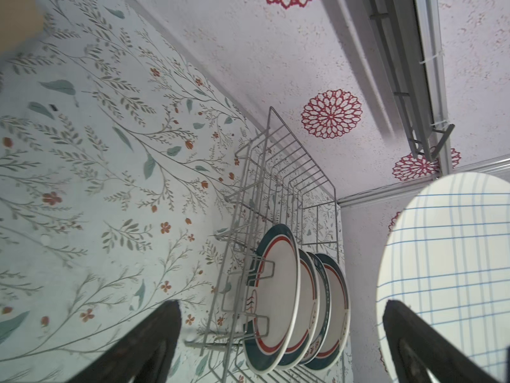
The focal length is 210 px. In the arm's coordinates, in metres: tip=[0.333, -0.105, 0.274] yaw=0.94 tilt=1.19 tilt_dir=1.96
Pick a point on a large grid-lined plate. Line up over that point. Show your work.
Large grid-lined plate: at (473, 266)
Spot straight below the gripper: (89, 307)
Offset right in the picture: about 0.231 m
Offset up in the picture: about 0.034 m
Picture right, in the arm's axes = (cos(yaw), sin(yaw)) = (cos(0.94), sin(0.94)) = (0.590, 0.808)
Picture up, in the arm's axes = (-sin(yaw), cos(yaw)) = (-0.808, 0.590)
Move = offset right * picture right + offset up * picture up = 0.231 * (0.590, 0.808) + 0.034 * (-0.808, 0.590) = (0.109, 0.207) m
New position = tip + move = (0.333, -0.105) + (0.109, 0.207) = (0.442, 0.102) m
Length of the move = sqrt(0.109^2 + 0.207^2) = 0.234 m
Lined up already (within 0.02 m)? 0.234 >= 0.02, so no
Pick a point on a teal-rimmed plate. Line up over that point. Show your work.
Teal-rimmed plate: at (265, 358)
Spot straight below the gripper: (89, 307)
Offset right in the picture: about 0.189 m
Offset up in the picture: about -0.062 m
Picture right, in the arm's axes = (cos(yaw), sin(yaw)) = (cos(0.94), sin(0.94)) = (0.590, 0.808)
Picture up, in the arm's axes = (-sin(yaw), cos(yaw)) = (-0.808, 0.590)
Move = offset right * picture right + offset up * picture up = 0.189 * (0.590, 0.808) + (-0.062) * (-0.808, 0.590) = (0.162, 0.116) m
New position = tip + move = (0.333, -0.105) + (0.162, 0.116) = (0.495, 0.011) m
Length of the move = sqrt(0.162^2 + 0.116^2) = 0.199 m
Lined up already (within 0.02 m)? 0.199 >= 0.02, so no
